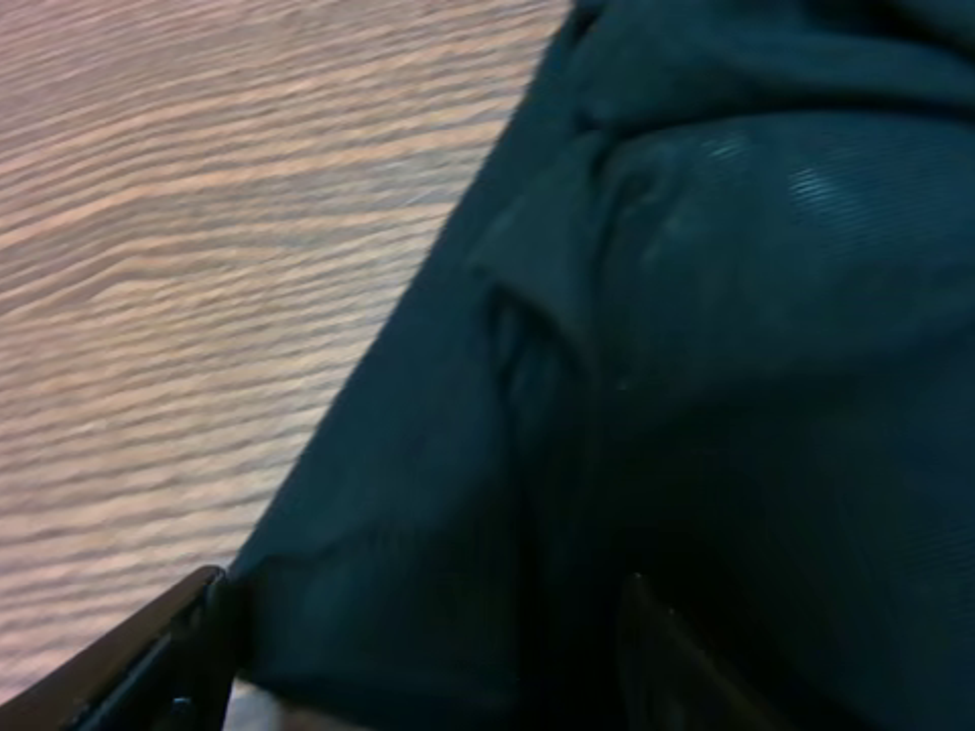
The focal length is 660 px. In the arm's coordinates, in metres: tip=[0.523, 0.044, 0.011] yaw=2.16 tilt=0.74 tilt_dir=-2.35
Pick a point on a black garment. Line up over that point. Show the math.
Black garment: pixel (718, 378)
Spot straight below the gripper: (430, 601)
Gap right in the image ≈ 0.043 m
Gap up in the image ≈ 0.030 m
Image right, in the arm's axes = (cos(yaw), sin(yaw)) = (cos(2.16), sin(2.16)) = (-0.556, 0.831)
Image up, in the arm's axes = (-sin(yaw), cos(yaw)) = (-0.831, -0.556)
Move = gap right × image right + gap up × image up = 0.043 × (-0.556, 0.831) + 0.030 × (-0.831, -0.556) = (-0.049, 0.019) m
Target = tip + move = (0.523, 0.044) + (-0.049, 0.019) = (0.474, 0.063) m
Distance to move = √((-0.049)² + 0.019²) = 0.053 m
Lined up before the move (within 0.02 m)? 0.053 ≥ 0.02, so no
